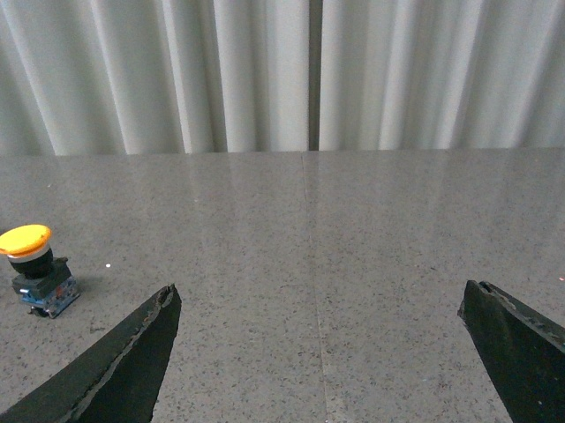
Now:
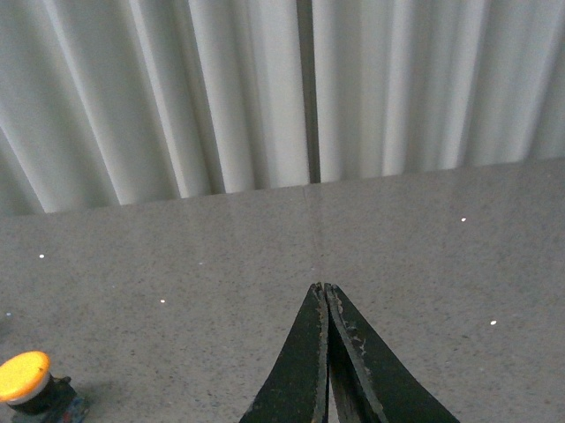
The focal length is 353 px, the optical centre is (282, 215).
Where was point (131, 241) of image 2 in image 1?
[133, 180]
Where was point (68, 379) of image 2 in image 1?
[65, 259]
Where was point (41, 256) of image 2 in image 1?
[49, 185]
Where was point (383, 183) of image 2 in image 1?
[377, 155]
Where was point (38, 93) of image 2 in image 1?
[60, 38]
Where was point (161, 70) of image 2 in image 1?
[177, 25]
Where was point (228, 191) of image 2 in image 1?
[230, 151]
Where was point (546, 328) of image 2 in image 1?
[509, 268]
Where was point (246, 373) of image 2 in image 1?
[226, 279]
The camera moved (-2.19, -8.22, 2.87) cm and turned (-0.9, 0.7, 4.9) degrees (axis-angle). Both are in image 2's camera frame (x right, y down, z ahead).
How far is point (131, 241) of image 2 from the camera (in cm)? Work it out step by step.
In image 1: (133, 180)
Lens distortion: small
Without the rotation = (133, 180) rotated by (0.9, -0.7, -4.9) degrees = (125, 187)
Disparity in y = 187 - 241 = -54 px
Pixels from centre = 187 - 215 = -28 px
Depth = (focal length · move down - pixels from centre · move ahead) / disparity = (353 · (-8.22) - (-28) · 2.87) / (-54) = (-2901.66 - (-80.36)) / (-54) = -2821.3 / (-54) = 52.2 cm
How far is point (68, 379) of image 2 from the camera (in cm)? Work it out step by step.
In image 1: (65, 259)
Lens distortion: small
Without the rotation = (65, 259) rotated by (0.9, -0.7, -4.9) degrees = (64, 272)
Disparity in y = 272 - 379 = -107 px
Pixels from centre = 272 - 215 = 57 px
Depth = (focal length · move down - pixels from centre · move ahead) / disparity = (353 · (-8.22) - 57 · 2.87) / (-107) = (-2901.66 - 163.59) / (-107) = -3065.25 / (-107) = 28.6 cm
